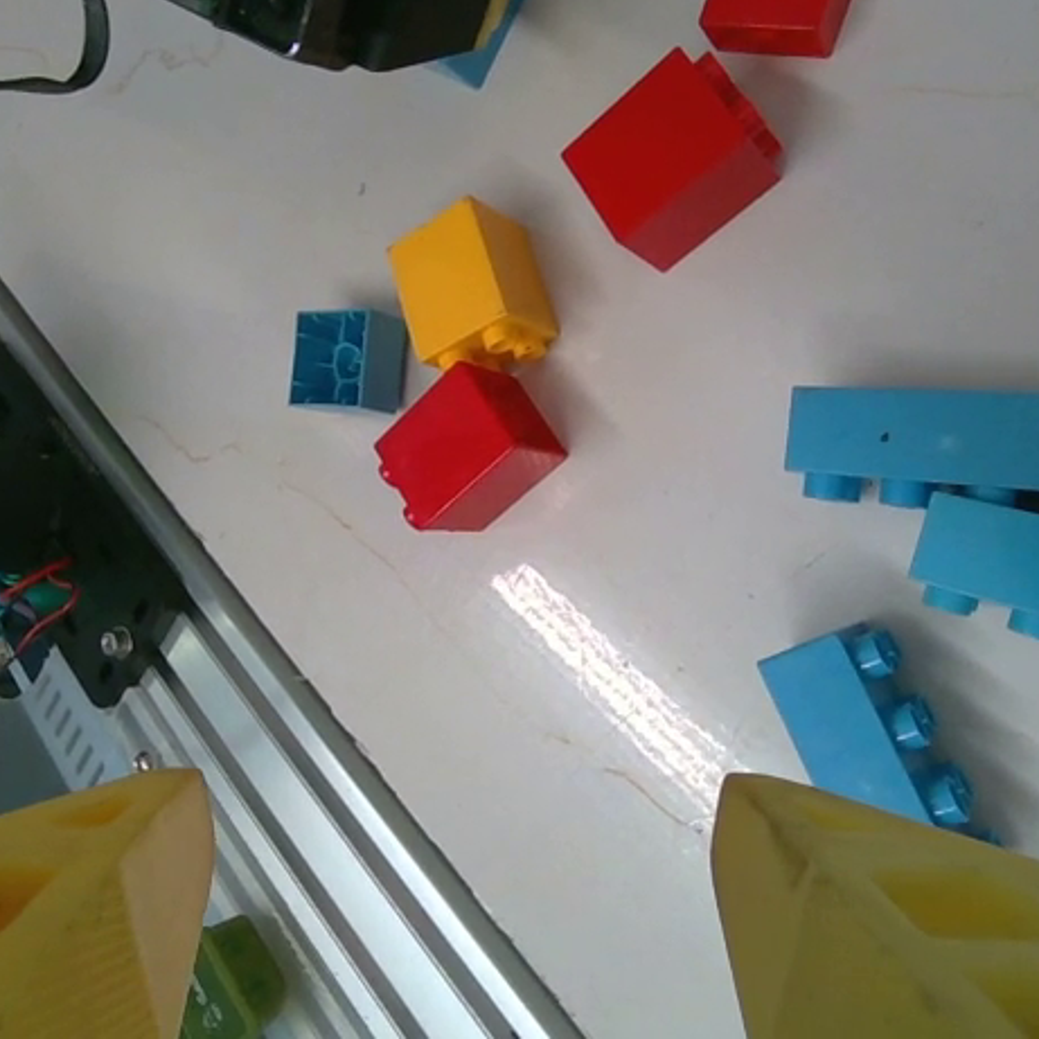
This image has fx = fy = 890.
What's the 3D distance the red block at (684, 154) to the yellow brick at (467, 273)? In millimetres, please. Just the number.
65

Measure the width of the yellow brick at (467, 273) from the image. In millimetres, please. Just the number.
42

Guess how far the yellow brick at (467, 273) is from the lens. In millimetres, please. Just the number.
247

